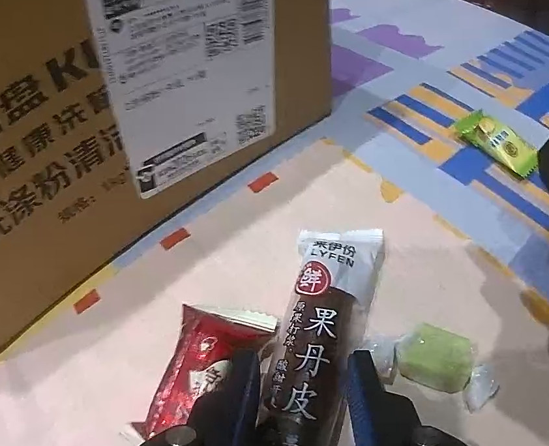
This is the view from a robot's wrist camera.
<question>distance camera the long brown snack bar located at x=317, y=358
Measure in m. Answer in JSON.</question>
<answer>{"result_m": 0.108}</answer>
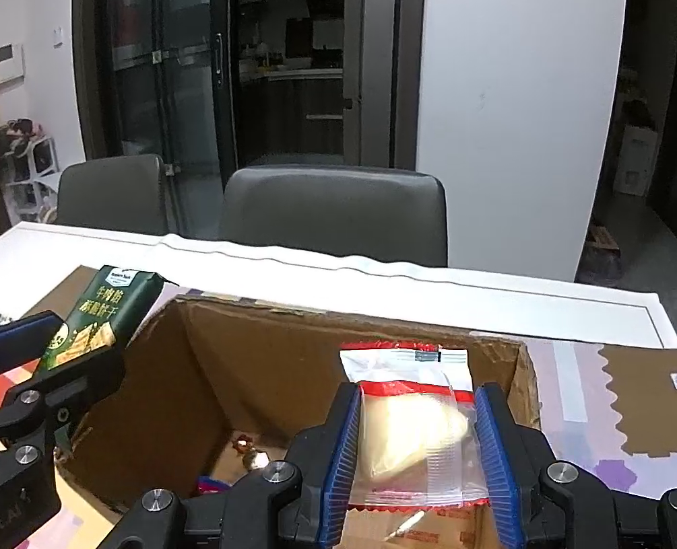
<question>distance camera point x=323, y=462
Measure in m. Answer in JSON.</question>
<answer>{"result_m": 0.079}</answer>
